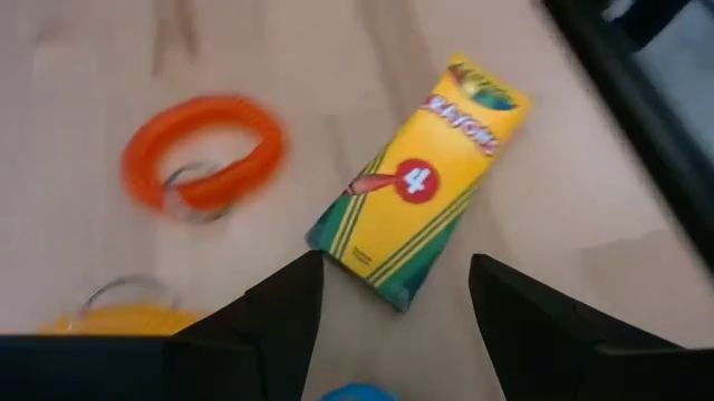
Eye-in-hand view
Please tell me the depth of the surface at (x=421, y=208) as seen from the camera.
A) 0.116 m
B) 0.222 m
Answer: A
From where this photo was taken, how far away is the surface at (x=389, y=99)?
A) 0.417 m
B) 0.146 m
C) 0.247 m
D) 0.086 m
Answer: B
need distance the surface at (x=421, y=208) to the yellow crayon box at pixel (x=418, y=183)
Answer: 0.009 m.
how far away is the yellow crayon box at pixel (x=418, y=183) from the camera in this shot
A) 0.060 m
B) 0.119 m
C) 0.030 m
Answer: B
